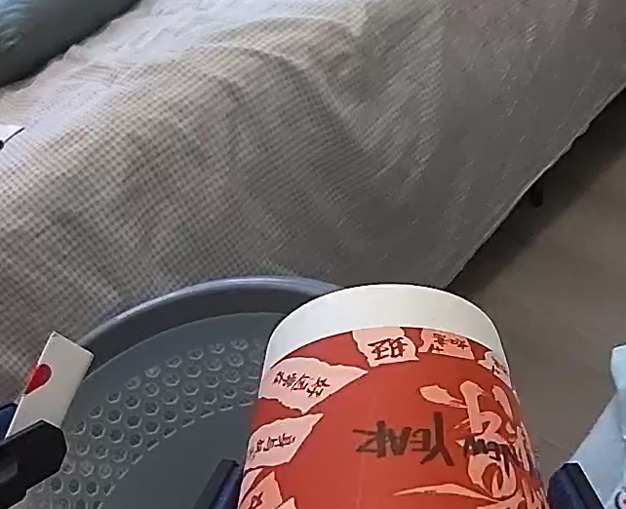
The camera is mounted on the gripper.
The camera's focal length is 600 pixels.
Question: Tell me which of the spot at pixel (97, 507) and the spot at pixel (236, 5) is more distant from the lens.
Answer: spot at pixel (236, 5)

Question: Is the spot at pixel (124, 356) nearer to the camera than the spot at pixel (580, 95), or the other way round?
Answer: spot at pixel (124, 356)

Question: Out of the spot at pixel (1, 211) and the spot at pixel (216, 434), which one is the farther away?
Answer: spot at pixel (1, 211)

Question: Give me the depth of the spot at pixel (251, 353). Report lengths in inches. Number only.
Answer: 13.6

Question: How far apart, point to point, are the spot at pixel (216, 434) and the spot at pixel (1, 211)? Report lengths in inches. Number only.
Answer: 10.1

